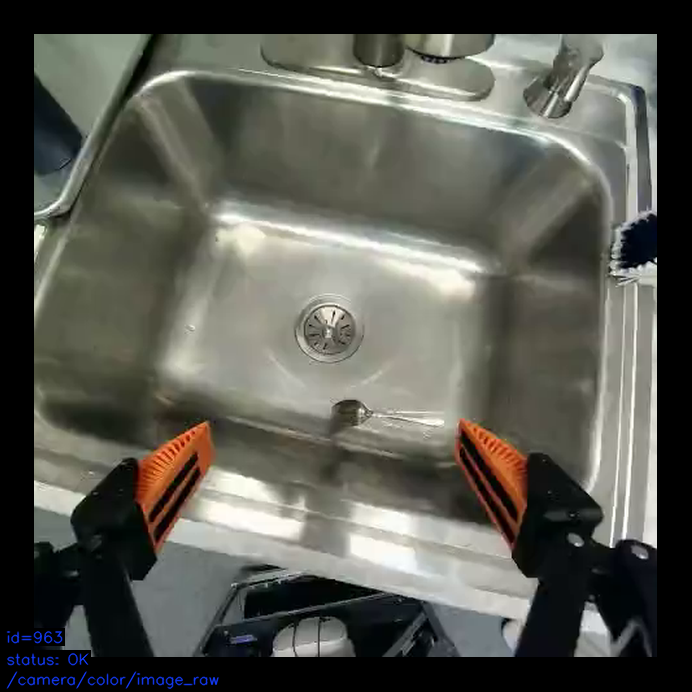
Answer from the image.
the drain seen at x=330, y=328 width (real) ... 0.104 metres
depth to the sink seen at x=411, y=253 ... 0.510 metres
